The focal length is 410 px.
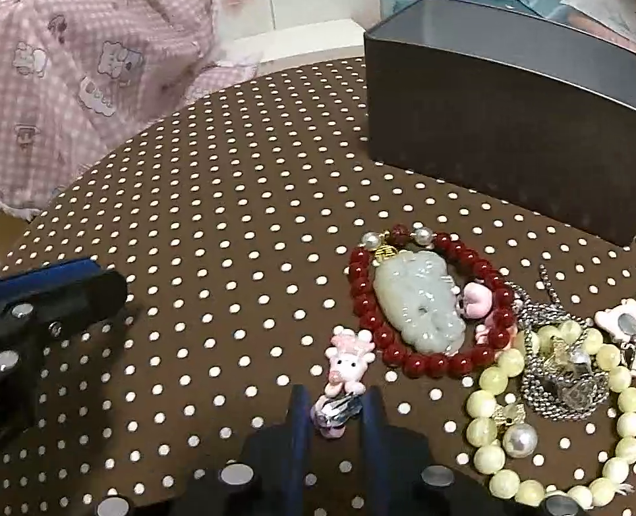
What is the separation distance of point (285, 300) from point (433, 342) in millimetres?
59

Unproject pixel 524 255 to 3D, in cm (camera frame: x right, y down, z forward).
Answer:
(8.7, -0.3, 15.8)

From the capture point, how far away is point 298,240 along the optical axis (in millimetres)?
176

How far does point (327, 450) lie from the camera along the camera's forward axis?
0.388 ft

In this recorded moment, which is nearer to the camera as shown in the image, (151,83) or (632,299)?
(632,299)

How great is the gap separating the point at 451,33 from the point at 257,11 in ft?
4.08

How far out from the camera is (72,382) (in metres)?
0.14

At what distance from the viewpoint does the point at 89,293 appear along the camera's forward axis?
0.419ft

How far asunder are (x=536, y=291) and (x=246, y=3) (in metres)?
1.38

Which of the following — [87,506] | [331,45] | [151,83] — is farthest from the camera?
[331,45]

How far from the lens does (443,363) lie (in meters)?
0.13

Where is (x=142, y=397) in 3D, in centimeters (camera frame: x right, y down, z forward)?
(-6.7, 5.1, 13.6)

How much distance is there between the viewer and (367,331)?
140 mm

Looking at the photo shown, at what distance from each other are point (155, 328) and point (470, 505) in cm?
13.4

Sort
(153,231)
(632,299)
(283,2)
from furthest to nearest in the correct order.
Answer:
(283,2)
(153,231)
(632,299)

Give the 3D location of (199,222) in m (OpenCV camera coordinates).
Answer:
(-0.057, -0.018, 0.192)

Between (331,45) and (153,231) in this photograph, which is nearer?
(153,231)

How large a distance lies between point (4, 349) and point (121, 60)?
31.82 inches

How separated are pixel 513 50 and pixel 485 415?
0.20 m

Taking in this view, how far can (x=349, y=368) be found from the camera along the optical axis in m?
0.13

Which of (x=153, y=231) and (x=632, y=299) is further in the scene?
(x=153, y=231)

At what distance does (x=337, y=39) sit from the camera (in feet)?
3.66

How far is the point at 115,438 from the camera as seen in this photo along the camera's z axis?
0.414ft
